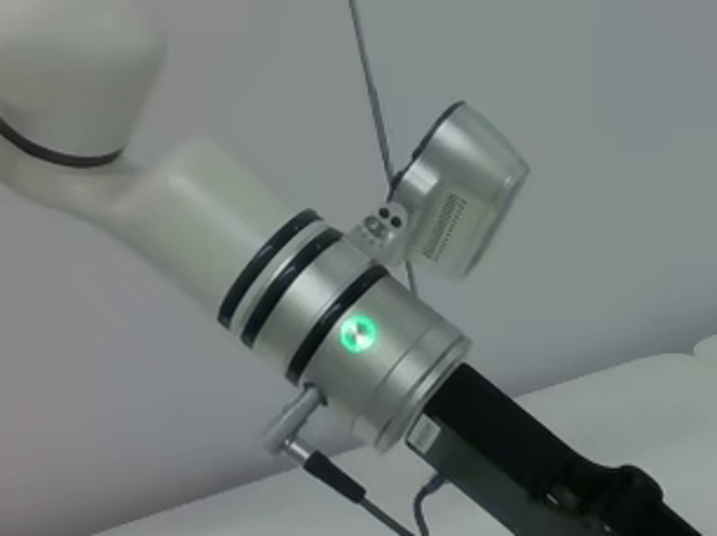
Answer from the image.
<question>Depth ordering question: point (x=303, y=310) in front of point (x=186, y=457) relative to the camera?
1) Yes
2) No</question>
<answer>1</answer>
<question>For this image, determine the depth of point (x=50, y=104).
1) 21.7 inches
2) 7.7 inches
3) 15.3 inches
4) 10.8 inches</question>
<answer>1</answer>
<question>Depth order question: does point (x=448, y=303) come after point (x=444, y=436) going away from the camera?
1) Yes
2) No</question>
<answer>1</answer>
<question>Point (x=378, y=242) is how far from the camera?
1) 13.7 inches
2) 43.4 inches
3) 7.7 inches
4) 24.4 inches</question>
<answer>4</answer>
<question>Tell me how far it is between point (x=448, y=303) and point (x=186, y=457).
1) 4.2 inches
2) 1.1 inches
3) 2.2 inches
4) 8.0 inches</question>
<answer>4</answer>
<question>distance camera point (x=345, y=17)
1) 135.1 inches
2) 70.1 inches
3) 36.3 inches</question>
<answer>3</answer>
